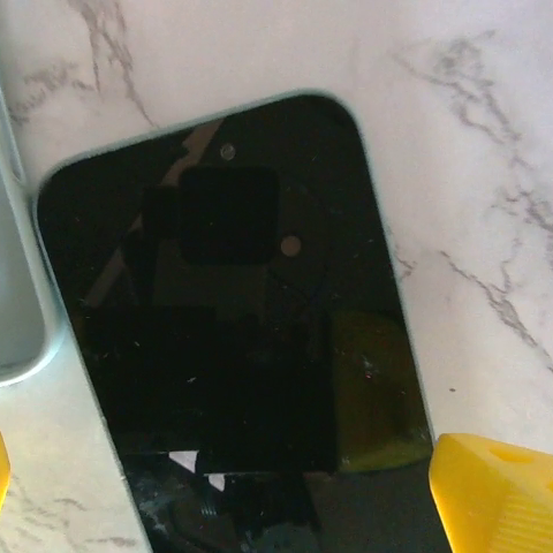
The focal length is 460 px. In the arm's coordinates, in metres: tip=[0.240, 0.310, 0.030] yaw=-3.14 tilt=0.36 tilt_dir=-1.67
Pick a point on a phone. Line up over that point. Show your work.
Phone: at (229, 334)
Spot straight below the gripper: (219, 437)
Error right in the picture ≈ 0.002 m
Error up in the picture ≈ 0.024 m
Picture right, in the arm's axes = (cos(yaw), sin(yaw)) = (cos(-3.14), sin(-3.14)) = (-1.000, -0.002)
Picture up, in the arm's axes = (-sin(yaw), cos(yaw)) = (0.002, -1.000)
Move = error right × picture right + error up × picture up = 0.002 × (-1.000, -0.002) + 0.024 × (0.002, -1.000) = (-0.002, -0.024) m
Target = tip + move = (0.240, 0.310) + (-0.002, -0.024) = (0.238, 0.286) m
Distance to move = √((-0.002)² + (-0.024)²) = 0.024 m
Lined up to begin with (within 0.02 m)? 0.024 ≥ 0.02, so no
